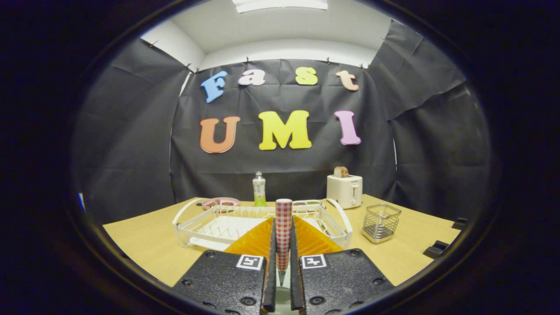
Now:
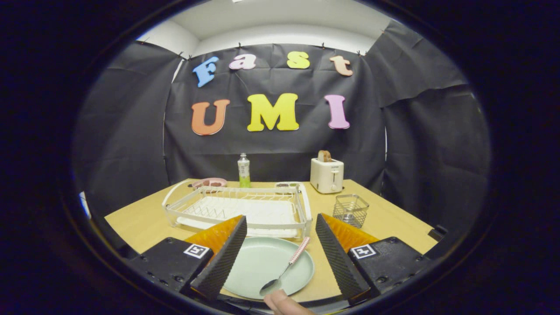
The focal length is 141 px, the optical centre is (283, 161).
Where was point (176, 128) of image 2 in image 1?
[184, 144]
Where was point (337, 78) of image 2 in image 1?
[345, 93]
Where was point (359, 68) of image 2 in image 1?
[364, 82]
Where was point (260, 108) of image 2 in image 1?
[271, 126]
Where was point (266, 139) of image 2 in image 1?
[278, 158]
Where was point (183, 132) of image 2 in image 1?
[191, 149]
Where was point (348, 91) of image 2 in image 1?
[356, 106]
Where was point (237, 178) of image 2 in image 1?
[251, 198]
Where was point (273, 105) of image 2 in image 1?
[284, 122]
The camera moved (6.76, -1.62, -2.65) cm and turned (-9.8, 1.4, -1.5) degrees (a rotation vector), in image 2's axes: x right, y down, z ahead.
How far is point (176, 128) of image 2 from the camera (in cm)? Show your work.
In image 1: (184, 144)
Lens distortion: too large to triangulate
Estimated depth ≈ 81.7 cm
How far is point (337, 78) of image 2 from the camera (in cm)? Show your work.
In image 1: (345, 93)
Lens distortion: too large to triangulate
Estimated depth ≈ 88.3 cm
